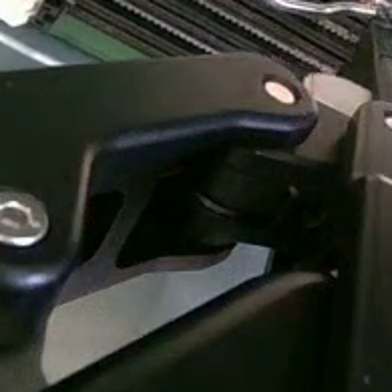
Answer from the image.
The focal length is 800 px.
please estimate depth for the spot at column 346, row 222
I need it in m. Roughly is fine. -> 0.09 m
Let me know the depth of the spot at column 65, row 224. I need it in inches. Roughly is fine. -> 3 in
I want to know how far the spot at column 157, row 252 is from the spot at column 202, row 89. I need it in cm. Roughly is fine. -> 2 cm
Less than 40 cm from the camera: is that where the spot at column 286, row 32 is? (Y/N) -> Y
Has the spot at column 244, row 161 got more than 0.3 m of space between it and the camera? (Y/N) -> N
